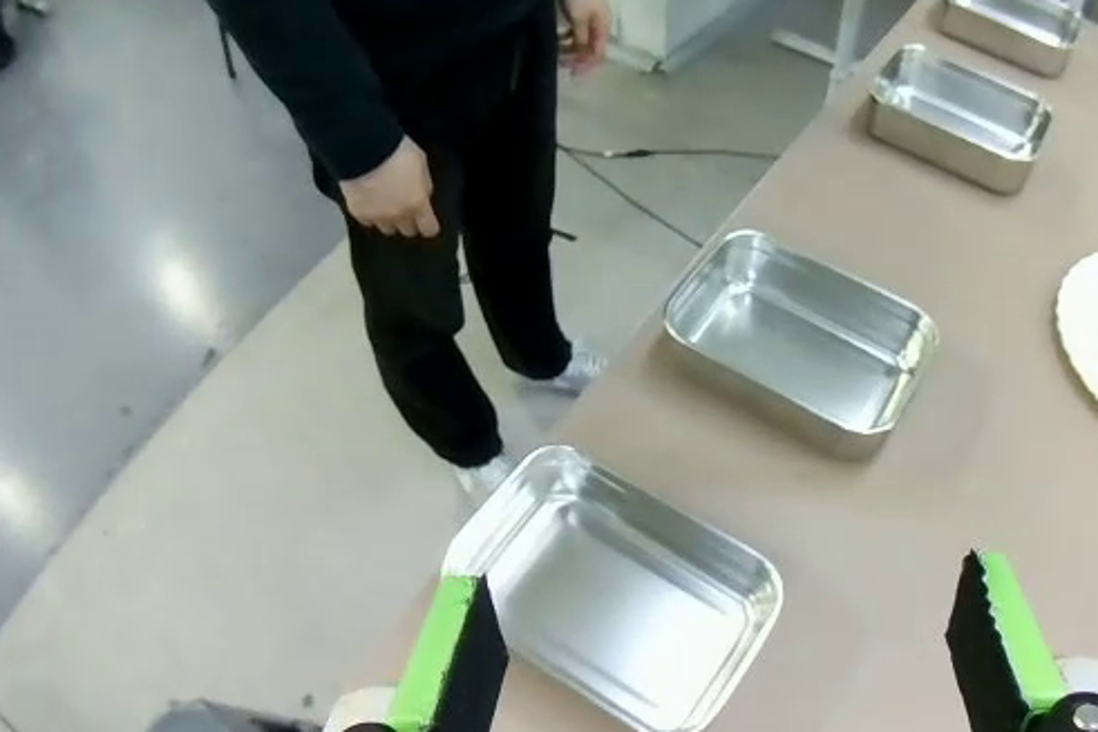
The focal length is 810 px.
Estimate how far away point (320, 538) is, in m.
1.482
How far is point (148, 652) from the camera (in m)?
1.315
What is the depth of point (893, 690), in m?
0.482
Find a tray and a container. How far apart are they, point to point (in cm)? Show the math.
Tray: pixel (633, 603), depth ≈ 51.1 cm
Container: pixel (942, 95), depth ≈ 82.5 cm
Gap in the image plane ≈ 55.8 cm
Depth gap = 82.5 − 51.1 = 31.4 cm
Distance = √(gap in the image plane² + depth gap²) = √(55.8² + 31.4²) = 64.0 cm
